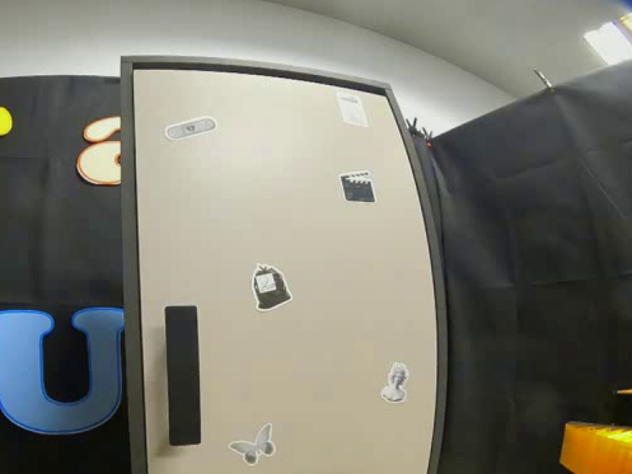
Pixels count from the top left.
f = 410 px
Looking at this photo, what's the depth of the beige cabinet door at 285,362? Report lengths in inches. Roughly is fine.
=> About 16 in.
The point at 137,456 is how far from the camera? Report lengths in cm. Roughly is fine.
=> About 32 cm.
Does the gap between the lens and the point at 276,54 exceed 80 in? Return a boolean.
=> False
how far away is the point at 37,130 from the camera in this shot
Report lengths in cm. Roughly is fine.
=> About 80 cm.
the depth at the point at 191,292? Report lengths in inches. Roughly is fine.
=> About 15 in.
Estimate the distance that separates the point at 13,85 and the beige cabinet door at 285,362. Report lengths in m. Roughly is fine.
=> About 1.04 m.
